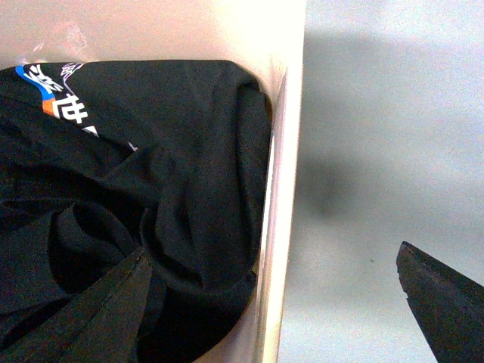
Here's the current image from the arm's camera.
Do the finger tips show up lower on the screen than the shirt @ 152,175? yes
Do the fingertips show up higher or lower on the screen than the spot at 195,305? higher
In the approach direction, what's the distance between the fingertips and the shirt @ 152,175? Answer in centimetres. 14.0 centimetres
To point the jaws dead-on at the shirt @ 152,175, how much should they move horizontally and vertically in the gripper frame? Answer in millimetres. 81 millimetres to the left, then 46 millimetres down
